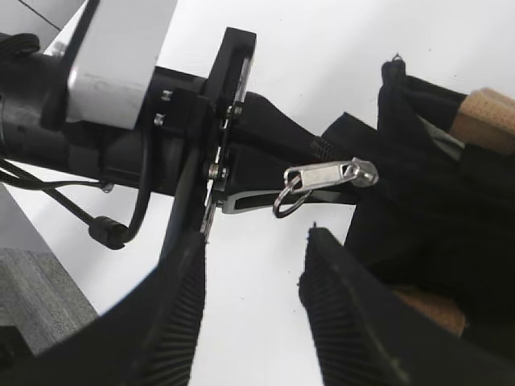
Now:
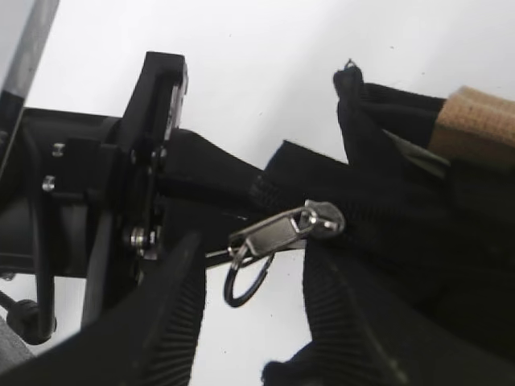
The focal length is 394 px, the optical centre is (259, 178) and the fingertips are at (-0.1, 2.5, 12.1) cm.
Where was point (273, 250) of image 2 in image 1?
[320, 189]
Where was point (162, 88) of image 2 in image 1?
[236, 59]
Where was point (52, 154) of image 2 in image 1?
[161, 98]
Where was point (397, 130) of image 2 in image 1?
[426, 115]
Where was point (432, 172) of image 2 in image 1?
[450, 153]
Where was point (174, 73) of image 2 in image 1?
[247, 47]
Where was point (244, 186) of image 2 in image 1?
[298, 144]
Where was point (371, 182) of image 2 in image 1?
[401, 150]
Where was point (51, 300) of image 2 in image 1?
[145, 210]
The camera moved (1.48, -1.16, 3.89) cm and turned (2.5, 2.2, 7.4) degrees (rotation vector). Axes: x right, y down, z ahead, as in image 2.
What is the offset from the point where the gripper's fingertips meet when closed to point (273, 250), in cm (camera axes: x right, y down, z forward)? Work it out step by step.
Same point in image 1: (320, 189)
Lens distortion: small
Without the rotation = (320, 189) rotated by (-2.5, -2.2, -7.4) degrees = (307, 199)
Parallax in y = 199 - 250 = -51 px
Pixels from centre = 199 - 178 = 21 px
Depth = (focal length * move down - pixels from centre * move ahead) / parallax = (394 * (-1.16) - 21 * 3.89) / (-51) = (-457.04 - 81.69) / (-51) = -538.73 / (-51) = 10.6 cm
Right of the camera = (x - centre x) * depth / focal length = (273 - 259) * 10.6 / 394 = 0.4 cm
Down from the camera = (y - centre y) * depth / focal length = (250 - 178) * 10.6 / 394 = 1.9 cm
From the fingertips = (right, down, depth) - fingertips = (0.4, 1.9, 10.6) - (-0.1, 2.5, 12.1) = (0.5, -0.6, -1.5) cm
Would the fingertips close on that exact spot? maybe
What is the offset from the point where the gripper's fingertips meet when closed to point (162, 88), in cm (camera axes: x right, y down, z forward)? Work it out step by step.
Same point in image 1: (236, 59)
Lens distortion: small
Without the rotation = (236, 59) rotated by (-2.5, -2.2, -7.4) degrees = (207, 82)
Parallax in x = 207 - 162 = 45 px
Pixels from centre = 207 - 259 = -52 px
Depth = (focal length * move right - pixels from centre * move ahead) / parallax = (394 * 1.48 - (-52) * 3.89) / 45 = (583.12 - (-202.28)) / 45 = 785.4 / 45 = 17.5 cm
Right of the camera = (x - centre x) * depth / focal length = (162 - 259) * 17.5 / 394 = -4.3 cm
Down from the camera = (y - centre y) * depth / focal length = (88 - 178) * 17.5 / 394 = -4.0 cm
From the fingertips = (right, down, depth) - fingertips = (-4.3, -4.0, 17.5) - (-0.1, 2.5, 12.1) = (-4.2, -6.5, 5.4) cm
Would the fingertips close on that exact spot? no
